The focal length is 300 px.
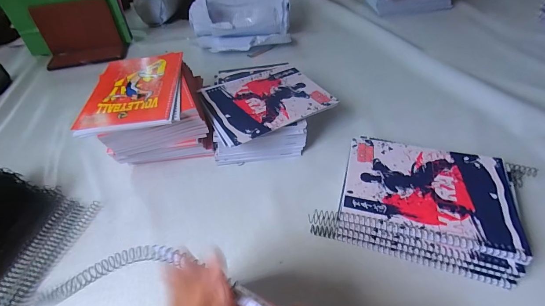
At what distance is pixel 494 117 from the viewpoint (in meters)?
0.539

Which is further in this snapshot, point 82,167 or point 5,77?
point 5,77

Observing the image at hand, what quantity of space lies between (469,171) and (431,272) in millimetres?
150

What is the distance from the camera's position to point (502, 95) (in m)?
0.570

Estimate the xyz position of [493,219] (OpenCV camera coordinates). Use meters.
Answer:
(0.262, 0.079, 0.377)

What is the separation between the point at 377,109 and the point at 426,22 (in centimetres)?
48.2

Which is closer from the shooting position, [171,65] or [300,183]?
[300,183]

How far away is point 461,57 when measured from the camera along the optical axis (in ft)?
2.432

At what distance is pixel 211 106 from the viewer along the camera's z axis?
494mm

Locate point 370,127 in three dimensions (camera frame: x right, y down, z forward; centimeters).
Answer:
(17.5, -4.7, 55.3)

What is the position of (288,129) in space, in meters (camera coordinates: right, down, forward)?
(0.024, -0.038, 0.483)

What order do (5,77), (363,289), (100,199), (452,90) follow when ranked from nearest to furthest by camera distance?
1. (363,289)
2. (100,199)
3. (452,90)
4. (5,77)

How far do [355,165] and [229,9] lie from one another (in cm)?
66.3

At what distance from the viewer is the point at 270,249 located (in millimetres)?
400

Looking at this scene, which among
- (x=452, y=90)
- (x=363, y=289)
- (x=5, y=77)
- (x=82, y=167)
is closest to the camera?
(x=363, y=289)

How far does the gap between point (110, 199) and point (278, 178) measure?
0.890ft

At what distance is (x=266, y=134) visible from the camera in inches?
18.10

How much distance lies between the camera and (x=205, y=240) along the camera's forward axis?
401 millimetres

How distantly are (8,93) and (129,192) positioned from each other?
50.8cm

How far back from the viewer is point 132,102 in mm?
452

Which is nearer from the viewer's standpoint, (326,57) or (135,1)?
(326,57)

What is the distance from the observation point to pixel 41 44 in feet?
2.547

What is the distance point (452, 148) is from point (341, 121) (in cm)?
18.7
